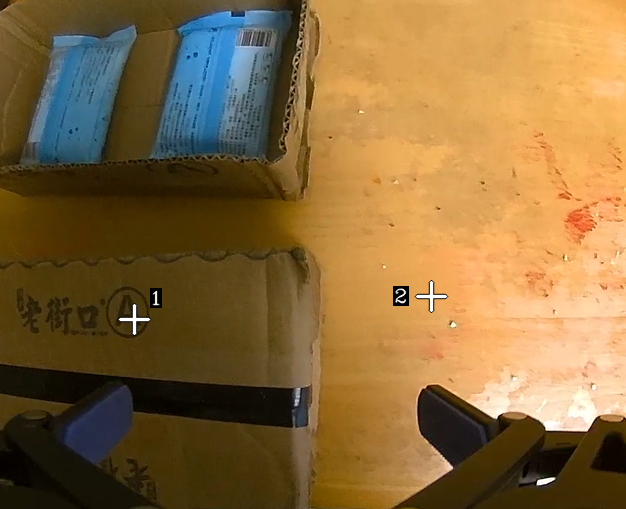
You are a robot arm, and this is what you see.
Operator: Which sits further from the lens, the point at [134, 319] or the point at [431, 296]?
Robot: point at [431, 296]
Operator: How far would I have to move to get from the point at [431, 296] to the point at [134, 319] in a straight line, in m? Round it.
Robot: 0.16
